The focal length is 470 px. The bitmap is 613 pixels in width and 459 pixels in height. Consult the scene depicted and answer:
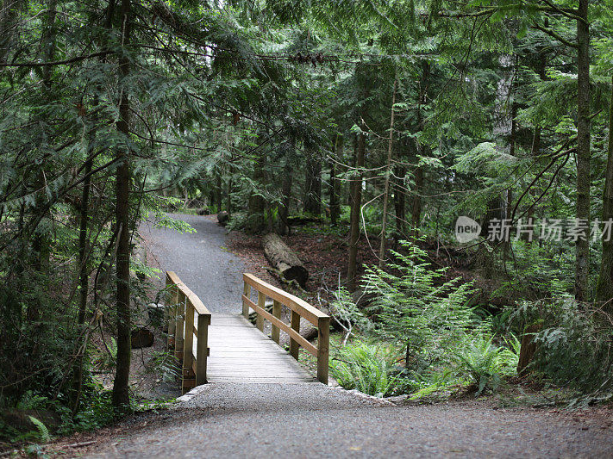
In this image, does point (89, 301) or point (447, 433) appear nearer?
point (447, 433)

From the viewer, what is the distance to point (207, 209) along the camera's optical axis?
2778cm

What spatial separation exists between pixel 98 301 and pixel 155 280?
32.3 feet

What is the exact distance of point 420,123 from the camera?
12.9 meters

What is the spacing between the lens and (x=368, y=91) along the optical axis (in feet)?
43.2

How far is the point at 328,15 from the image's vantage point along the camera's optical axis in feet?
21.2

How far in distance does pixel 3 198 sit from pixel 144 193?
1499 mm

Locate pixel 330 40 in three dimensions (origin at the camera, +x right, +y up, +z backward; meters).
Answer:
(0.52, 4.11, -10.13)

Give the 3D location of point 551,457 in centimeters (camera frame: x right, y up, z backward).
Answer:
(159, -148, -304)

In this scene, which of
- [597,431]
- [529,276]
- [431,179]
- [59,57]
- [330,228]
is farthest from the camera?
[330,228]

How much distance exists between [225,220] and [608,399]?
18685 millimetres

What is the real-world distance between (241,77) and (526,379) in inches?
200

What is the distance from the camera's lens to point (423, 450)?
318cm

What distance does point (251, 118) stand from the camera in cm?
590

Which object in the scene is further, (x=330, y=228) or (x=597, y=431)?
(x=330, y=228)

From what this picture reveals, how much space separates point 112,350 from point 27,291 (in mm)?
2708

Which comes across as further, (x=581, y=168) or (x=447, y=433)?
(x=581, y=168)

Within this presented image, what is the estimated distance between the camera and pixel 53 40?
4952mm

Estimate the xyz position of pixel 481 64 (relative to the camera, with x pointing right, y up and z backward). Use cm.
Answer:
(520, 492, -1389)

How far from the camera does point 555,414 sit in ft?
13.9

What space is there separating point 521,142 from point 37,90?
43.9 feet

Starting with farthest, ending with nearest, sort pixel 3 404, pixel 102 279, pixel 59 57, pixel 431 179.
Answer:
pixel 431 179 → pixel 59 57 → pixel 102 279 → pixel 3 404

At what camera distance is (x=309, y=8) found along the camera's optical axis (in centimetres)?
615
